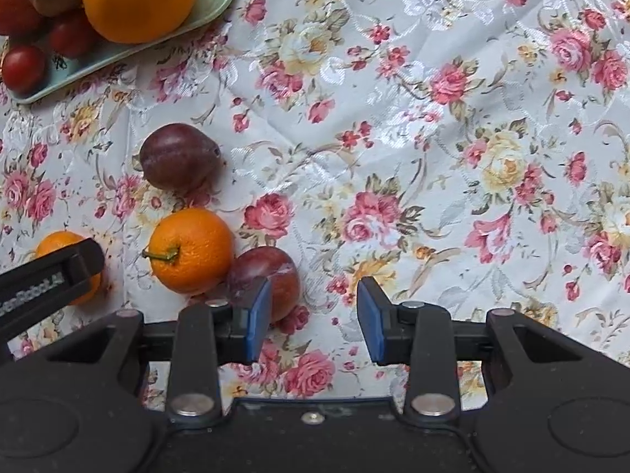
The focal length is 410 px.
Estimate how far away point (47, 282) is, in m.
0.108
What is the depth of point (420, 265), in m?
0.191
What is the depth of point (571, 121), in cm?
18.7
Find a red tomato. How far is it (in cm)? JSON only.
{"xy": [24, 64], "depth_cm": 20.8}
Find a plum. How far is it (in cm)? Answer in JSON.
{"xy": [177, 159], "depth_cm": 18.5}
